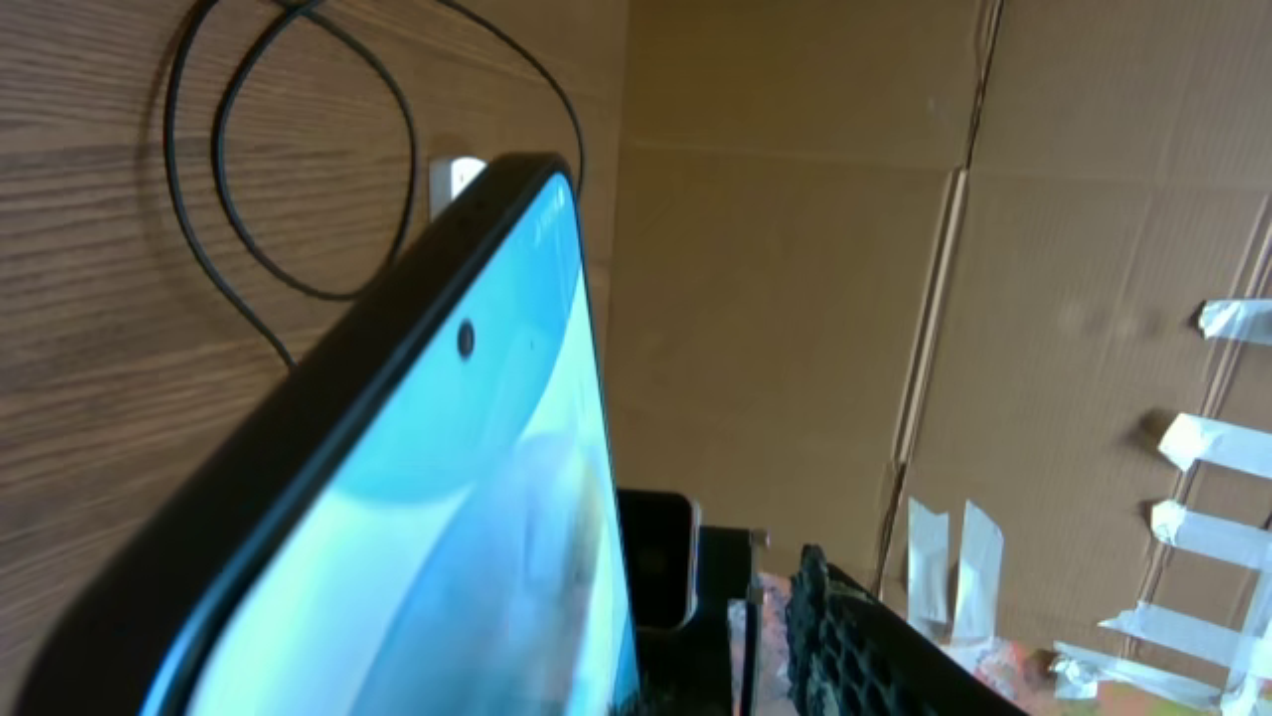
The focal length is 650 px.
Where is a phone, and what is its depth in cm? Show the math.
Pixel: (660, 516)
Opposite edges: (659, 492), (659, 629)
Size in pixels = 629 - 492 = 137 px
True size ≈ 4.1 cm
Distance = focal length × true size / size in pixels = 650 × 4.1 / 137 = 19.5 cm
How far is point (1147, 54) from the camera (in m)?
0.670
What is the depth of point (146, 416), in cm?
35.7
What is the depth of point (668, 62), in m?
0.860
